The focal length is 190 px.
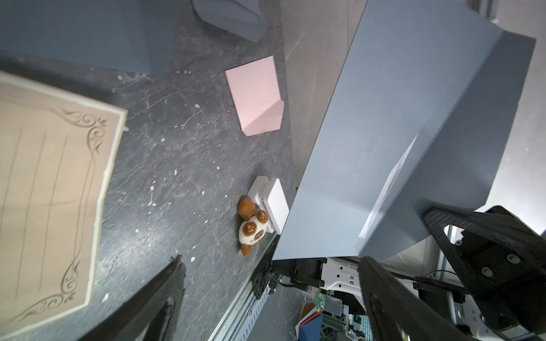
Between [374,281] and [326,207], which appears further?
[326,207]

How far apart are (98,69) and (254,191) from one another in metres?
0.311

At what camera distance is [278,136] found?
0.569 m

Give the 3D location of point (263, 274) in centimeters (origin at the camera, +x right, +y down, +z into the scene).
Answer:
(-2.2, 26.8, 48.7)

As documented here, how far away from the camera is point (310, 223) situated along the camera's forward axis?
0.174 meters

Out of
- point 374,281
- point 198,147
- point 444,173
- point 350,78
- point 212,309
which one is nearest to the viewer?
point 374,281

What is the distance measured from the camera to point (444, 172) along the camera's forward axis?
15.9cm

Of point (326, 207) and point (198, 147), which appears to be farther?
point (198, 147)

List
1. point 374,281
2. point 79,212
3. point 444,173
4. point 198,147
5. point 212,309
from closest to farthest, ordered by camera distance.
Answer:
1. point 374,281
2. point 444,173
3. point 79,212
4. point 198,147
5. point 212,309

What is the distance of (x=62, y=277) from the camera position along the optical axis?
0.171 m

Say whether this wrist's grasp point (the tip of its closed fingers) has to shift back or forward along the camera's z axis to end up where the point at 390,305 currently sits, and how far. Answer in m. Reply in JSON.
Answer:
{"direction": "back", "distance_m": 0.021}

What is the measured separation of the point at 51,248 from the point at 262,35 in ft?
1.651

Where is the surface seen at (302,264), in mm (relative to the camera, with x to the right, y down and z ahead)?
(75, 234, 468)

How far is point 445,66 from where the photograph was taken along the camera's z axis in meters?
0.128

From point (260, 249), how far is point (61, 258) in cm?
38.4

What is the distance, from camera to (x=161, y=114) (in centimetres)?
24.7

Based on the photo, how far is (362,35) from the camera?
0.365ft

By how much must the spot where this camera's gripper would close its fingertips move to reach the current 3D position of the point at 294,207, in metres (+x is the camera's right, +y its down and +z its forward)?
(0.018, -0.015, 0.066)

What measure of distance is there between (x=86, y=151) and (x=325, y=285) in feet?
1.532

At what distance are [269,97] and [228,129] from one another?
0.188 m

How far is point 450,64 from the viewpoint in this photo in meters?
0.128

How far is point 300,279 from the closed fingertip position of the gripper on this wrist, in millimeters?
421

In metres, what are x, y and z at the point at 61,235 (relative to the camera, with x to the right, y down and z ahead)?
(-0.188, 0.061, 0.170)

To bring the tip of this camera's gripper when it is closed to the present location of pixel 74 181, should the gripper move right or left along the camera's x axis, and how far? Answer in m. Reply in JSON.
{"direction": "left", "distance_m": 0.183}

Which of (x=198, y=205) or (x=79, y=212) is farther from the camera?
(x=198, y=205)

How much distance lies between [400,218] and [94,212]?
0.302 meters

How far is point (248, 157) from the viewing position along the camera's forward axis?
0.431 m
